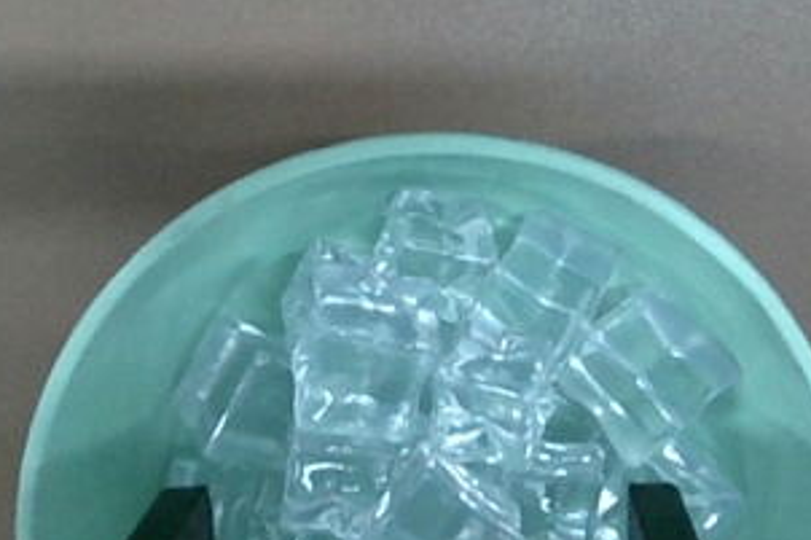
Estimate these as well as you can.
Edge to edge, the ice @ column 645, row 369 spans 2.5 centimetres.
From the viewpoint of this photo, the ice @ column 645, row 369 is 19.0 centimetres away.
